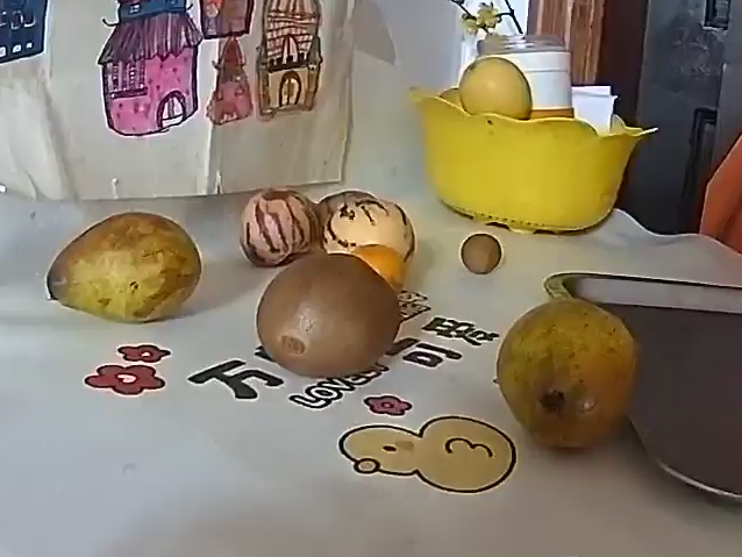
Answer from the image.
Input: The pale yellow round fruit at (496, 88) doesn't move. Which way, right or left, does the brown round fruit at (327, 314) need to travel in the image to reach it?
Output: right
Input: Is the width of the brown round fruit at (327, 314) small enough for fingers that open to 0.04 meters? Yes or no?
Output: no
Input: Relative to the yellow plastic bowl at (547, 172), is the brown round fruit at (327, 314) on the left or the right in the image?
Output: left
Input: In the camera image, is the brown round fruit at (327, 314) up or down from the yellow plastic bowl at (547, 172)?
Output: down
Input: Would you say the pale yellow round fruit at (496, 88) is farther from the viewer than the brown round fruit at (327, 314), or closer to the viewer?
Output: farther
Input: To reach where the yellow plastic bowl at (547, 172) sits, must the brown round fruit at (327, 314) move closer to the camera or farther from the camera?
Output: farther
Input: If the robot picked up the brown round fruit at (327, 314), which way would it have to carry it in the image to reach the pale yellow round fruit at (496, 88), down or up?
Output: up
